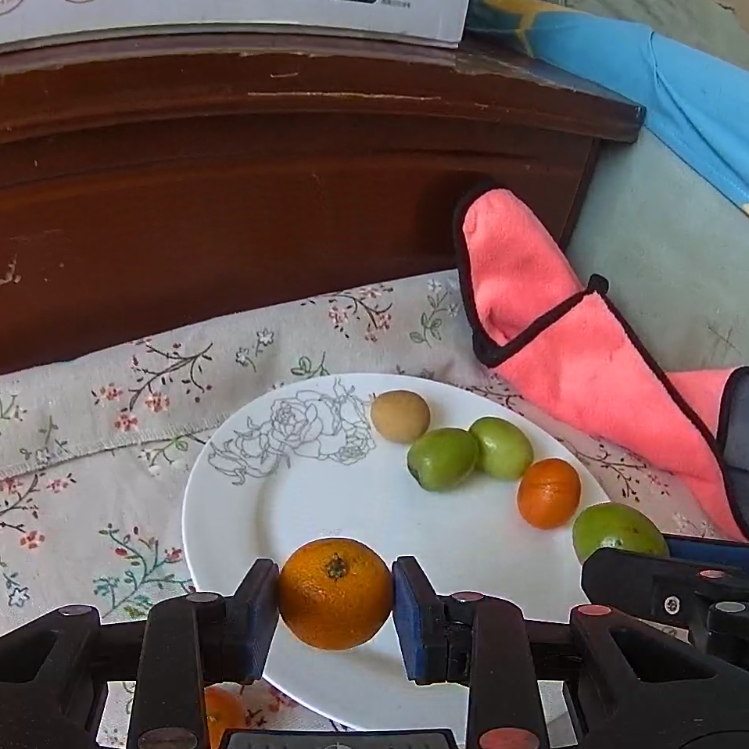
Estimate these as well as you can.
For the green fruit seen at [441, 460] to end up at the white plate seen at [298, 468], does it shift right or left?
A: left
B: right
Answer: A
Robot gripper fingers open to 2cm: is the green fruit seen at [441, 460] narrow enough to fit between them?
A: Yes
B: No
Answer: B
